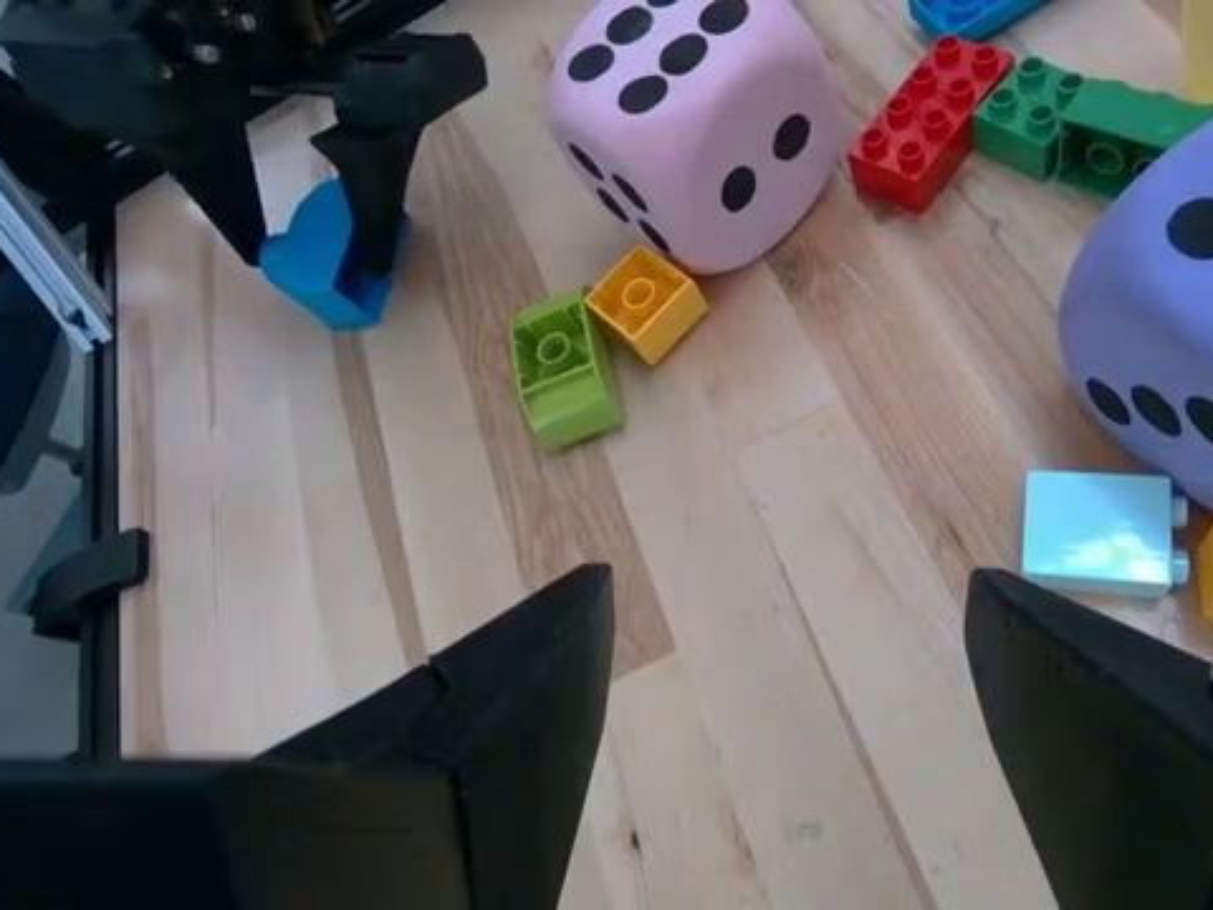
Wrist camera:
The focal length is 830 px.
Operator: Of right or left, which half of the picture lacks the red block at <913, 147>?
Robot: left
Operator: If the frame were rotated by two half-turns, where would the small light-blue block at <1100, 516> sit relative to the pink die at <701, 135>, right or left?
Robot: right
Operator: If something struck the small light-blue block at <1100, 516> on its right as seen in the photo, would the small light-blue block at <1100, 516> move toward the edge or the middle of the frame?
Robot: the middle
Operator: Sweeping your eyes left to right across the picture, which one do you see second, the red block at <913, 147> or the pink die at <701, 135>?
Robot: the red block
